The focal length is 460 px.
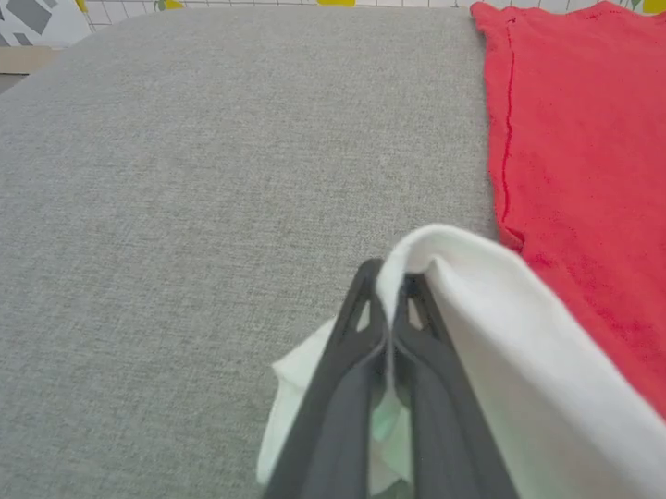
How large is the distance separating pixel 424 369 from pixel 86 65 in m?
0.368

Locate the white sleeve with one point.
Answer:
(567, 423)

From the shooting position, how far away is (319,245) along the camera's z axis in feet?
0.591

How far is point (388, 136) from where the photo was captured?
0.220 m

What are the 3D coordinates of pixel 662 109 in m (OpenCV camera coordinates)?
(0.169, -0.072, 0.214)

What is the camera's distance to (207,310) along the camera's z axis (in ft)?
0.554

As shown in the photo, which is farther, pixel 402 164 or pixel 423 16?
pixel 423 16

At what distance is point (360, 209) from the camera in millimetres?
190

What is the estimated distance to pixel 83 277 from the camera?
0.188 m

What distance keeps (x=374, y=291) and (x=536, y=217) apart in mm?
108

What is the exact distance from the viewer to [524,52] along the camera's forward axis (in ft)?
0.888

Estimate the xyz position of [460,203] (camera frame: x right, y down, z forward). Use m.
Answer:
(0.053, -0.019, 0.184)

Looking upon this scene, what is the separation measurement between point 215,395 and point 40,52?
130.4cm

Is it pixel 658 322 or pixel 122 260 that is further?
pixel 122 260

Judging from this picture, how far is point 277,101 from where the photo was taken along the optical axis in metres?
0.257

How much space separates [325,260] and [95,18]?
1.117 meters

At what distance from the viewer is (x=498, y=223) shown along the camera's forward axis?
0.171m

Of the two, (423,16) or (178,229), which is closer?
(178,229)
